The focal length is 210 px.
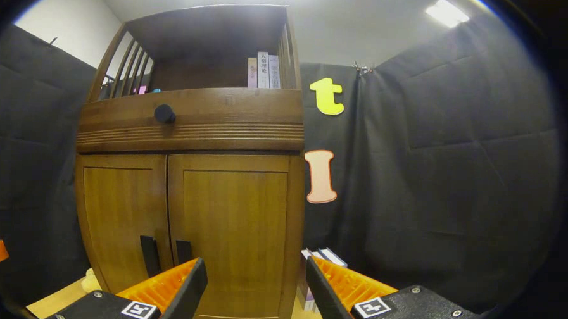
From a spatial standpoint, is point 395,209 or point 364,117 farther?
point 364,117

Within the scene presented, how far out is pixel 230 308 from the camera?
35.3cm

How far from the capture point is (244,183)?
37.0cm

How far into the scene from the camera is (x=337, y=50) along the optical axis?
43.31 inches

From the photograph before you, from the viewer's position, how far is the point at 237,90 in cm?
37.9

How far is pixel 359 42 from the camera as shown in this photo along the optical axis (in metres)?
1.099

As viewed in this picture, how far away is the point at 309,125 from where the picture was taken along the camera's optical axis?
3.422ft

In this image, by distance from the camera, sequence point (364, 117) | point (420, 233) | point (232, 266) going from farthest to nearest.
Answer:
point (364, 117), point (420, 233), point (232, 266)

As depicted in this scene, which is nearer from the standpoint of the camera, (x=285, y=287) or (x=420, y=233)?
(x=285, y=287)

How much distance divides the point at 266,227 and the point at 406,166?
24.53 inches

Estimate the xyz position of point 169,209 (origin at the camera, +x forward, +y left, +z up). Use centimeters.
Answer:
(34.2, 22.5, -11.1)

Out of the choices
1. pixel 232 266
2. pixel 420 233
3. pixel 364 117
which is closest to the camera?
pixel 232 266

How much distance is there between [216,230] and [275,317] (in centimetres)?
32.6

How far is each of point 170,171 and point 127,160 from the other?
0.357 feet

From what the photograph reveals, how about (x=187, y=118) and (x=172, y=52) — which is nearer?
(x=187, y=118)

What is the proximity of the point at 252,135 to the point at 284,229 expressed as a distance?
0.216 meters

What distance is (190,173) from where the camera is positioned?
0.354 m

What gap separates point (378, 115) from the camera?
88.6cm

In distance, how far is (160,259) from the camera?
1.081ft

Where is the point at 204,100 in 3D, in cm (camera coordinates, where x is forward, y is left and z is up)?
(36.7, 15.6, 13.6)

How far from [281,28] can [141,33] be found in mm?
509

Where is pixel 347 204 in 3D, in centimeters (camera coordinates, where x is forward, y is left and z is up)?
(101.7, -34.7, -26.3)

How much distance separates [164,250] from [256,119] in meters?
0.369
